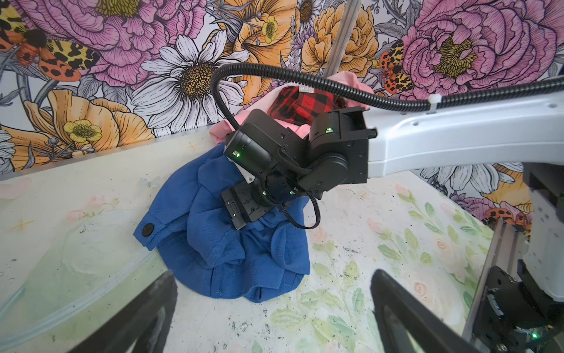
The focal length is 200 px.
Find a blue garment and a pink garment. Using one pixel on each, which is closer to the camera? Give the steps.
Blue garment: at (239, 253), depth ≈ 31.6 cm
Pink garment: at (218, 134), depth ≈ 57.1 cm
Depths: 31.6 < 57.1
Closer: blue garment
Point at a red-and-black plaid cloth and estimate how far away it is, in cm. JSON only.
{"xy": [296, 107], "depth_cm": 61.0}
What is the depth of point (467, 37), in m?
0.535
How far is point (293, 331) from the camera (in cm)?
31.1
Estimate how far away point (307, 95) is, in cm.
62.7
